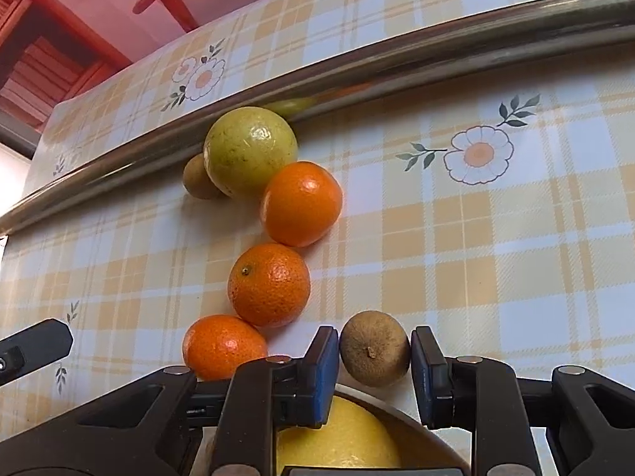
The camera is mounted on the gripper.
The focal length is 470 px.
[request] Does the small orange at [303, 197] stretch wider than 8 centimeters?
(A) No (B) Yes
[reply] A
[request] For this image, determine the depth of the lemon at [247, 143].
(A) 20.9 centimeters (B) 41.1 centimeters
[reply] A
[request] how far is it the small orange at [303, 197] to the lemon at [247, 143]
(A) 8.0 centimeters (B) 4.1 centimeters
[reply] B
